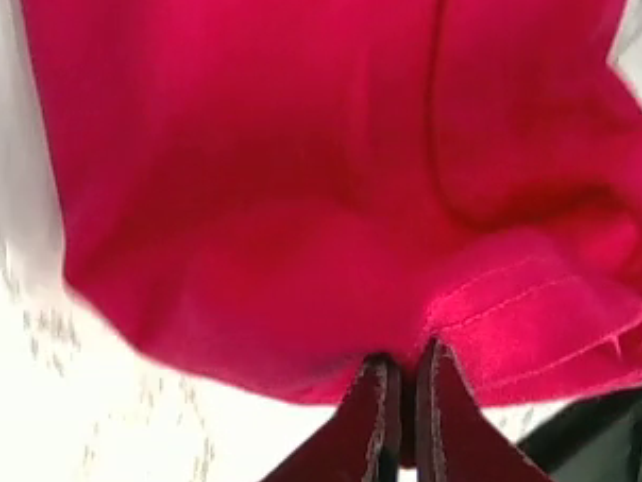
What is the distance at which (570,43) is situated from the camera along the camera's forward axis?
0.944 ft

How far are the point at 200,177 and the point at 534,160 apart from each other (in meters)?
0.104

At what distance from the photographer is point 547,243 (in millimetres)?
214

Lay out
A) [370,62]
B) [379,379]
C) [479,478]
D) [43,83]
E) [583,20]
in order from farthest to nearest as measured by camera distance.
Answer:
1. [583,20]
2. [370,62]
3. [43,83]
4. [379,379]
5. [479,478]

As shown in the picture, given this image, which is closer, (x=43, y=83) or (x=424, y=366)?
(x=424, y=366)

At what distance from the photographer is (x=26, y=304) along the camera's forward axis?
0.652ft

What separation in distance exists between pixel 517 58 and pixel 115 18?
0.142 metres

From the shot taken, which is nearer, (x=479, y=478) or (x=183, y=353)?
(x=479, y=478)

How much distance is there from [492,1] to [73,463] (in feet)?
0.604

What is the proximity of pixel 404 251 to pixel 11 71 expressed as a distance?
0.359 feet

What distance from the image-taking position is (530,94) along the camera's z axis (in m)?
0.280

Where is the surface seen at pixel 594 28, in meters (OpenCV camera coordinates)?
(0.099, -0.077, 0.292)

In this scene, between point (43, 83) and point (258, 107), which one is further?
point (258, 107)

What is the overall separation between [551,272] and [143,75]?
0.105 metres

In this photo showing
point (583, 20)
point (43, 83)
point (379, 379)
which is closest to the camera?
point (379, 379)

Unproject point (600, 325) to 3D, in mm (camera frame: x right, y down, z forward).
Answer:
(64, 20, 185)

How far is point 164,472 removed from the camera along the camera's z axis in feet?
0.796

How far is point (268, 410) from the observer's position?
26.3 cm

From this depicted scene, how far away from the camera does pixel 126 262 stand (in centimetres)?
20.2

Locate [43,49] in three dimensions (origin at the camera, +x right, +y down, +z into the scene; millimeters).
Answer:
(-57, -40, 182)

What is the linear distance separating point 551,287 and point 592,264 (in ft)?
0.089

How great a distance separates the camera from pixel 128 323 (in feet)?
0.670

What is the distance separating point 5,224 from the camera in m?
0.189
